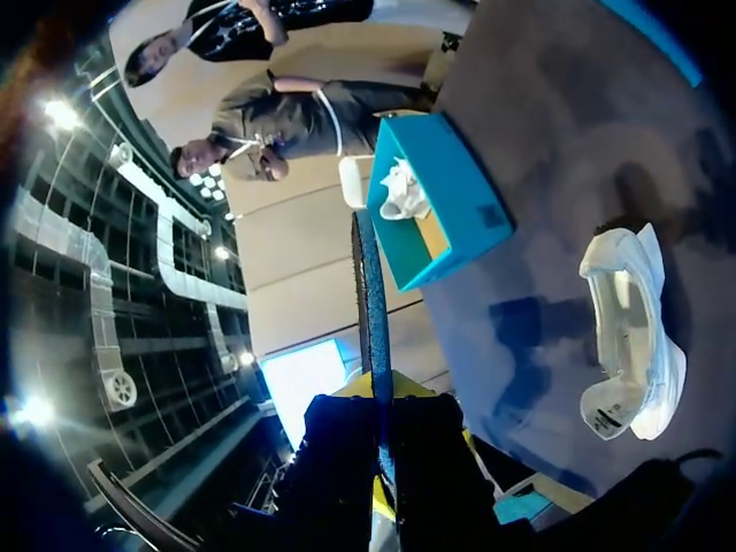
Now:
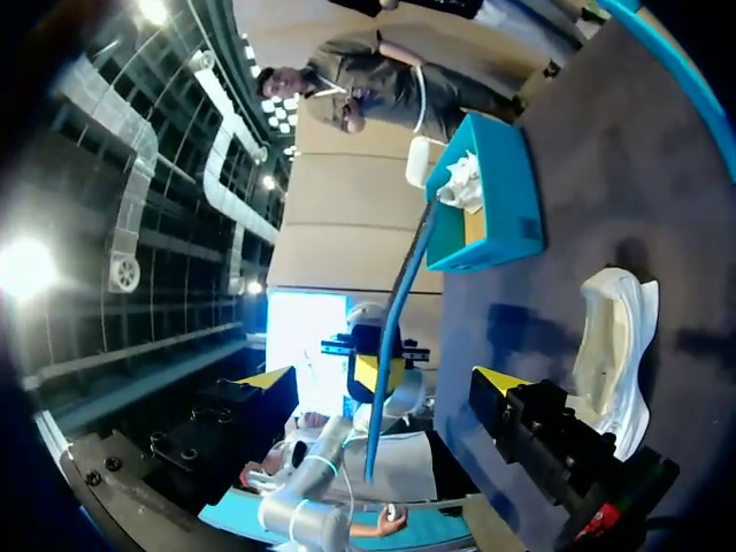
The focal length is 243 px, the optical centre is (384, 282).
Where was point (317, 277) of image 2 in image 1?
[300, 331]
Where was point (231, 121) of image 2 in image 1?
[166, 205]
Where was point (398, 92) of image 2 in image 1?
[308, 122]
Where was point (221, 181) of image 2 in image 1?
[177, 267]
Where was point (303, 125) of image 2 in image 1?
[231, 189]
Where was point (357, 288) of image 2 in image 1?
[341, 327]
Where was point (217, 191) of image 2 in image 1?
[177, 278]
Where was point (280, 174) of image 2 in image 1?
[229, 241]
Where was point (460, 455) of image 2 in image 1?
[508, 449]
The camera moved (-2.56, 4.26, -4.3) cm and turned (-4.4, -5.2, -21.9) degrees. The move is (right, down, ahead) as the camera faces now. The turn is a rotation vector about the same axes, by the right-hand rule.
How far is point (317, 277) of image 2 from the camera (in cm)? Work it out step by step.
Same point in image 1: (300, 331)
Lens distortion: small
With the camera's turn undone = (300, 331) rotated by (4.4, 5.2, 21.9) degrees = (316, 282)
Disparity in y = 282 − 277 = 5 px, too small to triangulate
Estimated depth ≈ 200.5 cm
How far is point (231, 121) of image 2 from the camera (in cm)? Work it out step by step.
Same point in image 1: (166, 205)
Lens distortion: too large to triangulate
Estimated depth ≈ 356.2 cm
